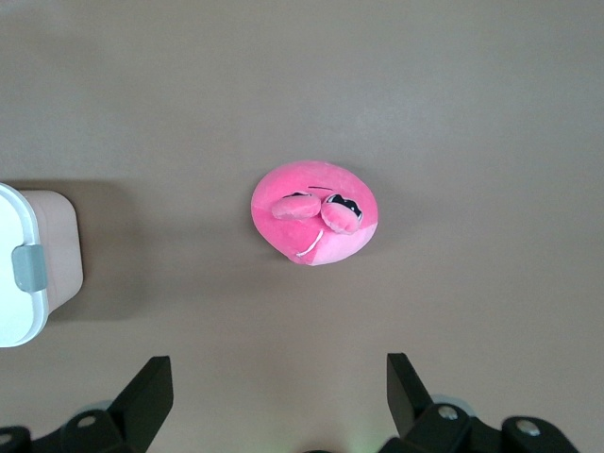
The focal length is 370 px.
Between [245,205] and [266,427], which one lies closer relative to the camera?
[245,205]

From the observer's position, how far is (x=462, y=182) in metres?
0.61

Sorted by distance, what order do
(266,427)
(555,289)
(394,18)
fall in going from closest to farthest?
(394,18) < (555,289) < (266,427)

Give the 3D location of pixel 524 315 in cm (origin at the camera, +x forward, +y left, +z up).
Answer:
(65.1, -39.5, -15.8)

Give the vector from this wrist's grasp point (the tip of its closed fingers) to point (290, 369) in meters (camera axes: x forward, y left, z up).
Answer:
(0.519, 0.016, -0.205)

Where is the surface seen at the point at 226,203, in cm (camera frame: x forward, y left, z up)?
(63.2, 13.4, 4.3)

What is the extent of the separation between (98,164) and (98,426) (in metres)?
0.63

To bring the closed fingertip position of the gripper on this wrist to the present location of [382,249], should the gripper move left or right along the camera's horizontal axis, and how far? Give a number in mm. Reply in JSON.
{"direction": "right", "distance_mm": 148}

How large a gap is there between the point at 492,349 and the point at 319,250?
0.41 meters

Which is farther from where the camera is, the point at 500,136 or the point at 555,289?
the point at 555,289

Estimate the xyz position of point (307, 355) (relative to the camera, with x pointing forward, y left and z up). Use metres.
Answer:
(0.677, -0.005, -0.236)

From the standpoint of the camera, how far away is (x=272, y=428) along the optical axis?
27.77 inches

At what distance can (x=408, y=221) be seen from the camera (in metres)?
0.63

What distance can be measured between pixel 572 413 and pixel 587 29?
26.45 inches

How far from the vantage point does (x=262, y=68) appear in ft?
1.94

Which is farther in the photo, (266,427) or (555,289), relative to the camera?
(266,427)

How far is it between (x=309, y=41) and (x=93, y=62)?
1.171 feet

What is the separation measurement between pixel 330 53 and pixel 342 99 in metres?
0.07

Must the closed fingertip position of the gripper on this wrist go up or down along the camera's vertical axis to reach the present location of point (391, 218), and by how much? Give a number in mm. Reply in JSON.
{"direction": "up", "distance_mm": 76}

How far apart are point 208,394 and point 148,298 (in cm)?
21.6

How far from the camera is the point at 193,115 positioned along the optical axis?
1.997ft

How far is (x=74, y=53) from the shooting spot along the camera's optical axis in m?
0.60

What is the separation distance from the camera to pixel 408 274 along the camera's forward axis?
0.65 meters

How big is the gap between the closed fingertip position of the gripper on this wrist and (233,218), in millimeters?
492

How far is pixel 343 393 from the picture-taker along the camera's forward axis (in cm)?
68.8

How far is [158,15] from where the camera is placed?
58.3cm

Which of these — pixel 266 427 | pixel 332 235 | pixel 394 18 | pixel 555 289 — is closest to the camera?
pixel 332 235
